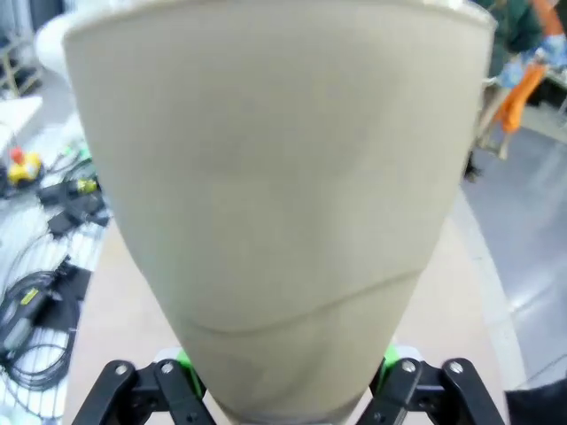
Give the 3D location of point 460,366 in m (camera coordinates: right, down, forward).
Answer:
(0.059, 0.049, 0.091)

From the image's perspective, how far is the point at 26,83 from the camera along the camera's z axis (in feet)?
6.901

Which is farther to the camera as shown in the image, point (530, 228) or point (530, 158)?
point (530, 158)

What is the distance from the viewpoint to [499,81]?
1557 mm

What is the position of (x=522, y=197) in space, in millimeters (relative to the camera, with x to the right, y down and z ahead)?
(1843, -185, 2047)

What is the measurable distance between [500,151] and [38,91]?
417.9 cm

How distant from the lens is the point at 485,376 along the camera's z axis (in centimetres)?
36.7

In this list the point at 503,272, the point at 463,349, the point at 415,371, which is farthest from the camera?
the point at 503,272

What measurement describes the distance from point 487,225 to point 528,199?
725 mm

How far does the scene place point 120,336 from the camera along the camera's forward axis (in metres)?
0.345

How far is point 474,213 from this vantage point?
71.65 inches

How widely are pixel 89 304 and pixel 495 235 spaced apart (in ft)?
6.837

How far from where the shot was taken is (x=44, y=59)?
1.481 feet

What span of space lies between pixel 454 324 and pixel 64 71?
848 mm

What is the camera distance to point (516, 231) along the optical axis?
1.797 metres

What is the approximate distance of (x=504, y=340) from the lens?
1283mm

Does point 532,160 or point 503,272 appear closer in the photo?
point 503,272

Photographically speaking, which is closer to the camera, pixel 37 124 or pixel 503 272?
pixel 37 124

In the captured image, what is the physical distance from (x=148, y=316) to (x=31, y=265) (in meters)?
0.386

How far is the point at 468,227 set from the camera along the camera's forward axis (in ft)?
5.667

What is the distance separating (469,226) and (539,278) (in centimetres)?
61.0

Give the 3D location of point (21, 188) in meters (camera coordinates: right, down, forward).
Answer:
(-0.657, -0.083, 0.599)

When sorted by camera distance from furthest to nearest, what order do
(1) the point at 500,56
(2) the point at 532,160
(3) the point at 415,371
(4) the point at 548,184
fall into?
(2) the point at 532,160 > (4) the point at 548,184 > (1) the point at 500,56 > (3) the point at 415,371
